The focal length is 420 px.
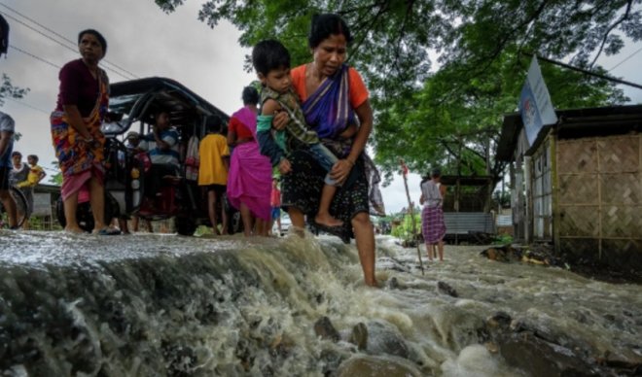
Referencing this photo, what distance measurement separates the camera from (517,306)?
3.16 meters

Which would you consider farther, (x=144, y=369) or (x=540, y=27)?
(x=540, y=27)

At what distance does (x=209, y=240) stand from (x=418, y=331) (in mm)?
2321

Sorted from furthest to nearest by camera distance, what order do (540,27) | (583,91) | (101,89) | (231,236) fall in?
(583,91) → (540,27) → (231,236) → (101,89)

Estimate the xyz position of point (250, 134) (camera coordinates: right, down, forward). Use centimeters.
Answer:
(-80, -61, 471)

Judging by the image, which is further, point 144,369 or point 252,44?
point 252,44

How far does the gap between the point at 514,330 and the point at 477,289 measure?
5.08 ft

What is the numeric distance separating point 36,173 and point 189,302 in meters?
10.3

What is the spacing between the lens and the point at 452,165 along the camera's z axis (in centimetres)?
2386

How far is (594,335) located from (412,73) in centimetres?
621

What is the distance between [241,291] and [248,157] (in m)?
2.61

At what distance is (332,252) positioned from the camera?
5105 mm

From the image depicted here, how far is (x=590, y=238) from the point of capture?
7512mm

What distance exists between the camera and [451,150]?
76.4 ft

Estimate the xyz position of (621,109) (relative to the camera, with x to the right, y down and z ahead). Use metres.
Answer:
(5.21, -1.38, 7.23)

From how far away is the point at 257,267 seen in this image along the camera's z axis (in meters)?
2.66

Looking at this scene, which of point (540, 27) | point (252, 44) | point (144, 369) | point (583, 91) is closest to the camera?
point (144, 369)

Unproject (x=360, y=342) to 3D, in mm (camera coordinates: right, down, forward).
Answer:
(199, 780, 2105)

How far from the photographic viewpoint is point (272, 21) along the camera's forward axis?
6.01 meters

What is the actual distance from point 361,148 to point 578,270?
571 cm

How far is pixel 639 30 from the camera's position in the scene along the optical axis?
25.2ft

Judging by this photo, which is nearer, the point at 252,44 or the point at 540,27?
the point at 252,44

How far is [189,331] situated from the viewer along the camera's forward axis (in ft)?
5.91
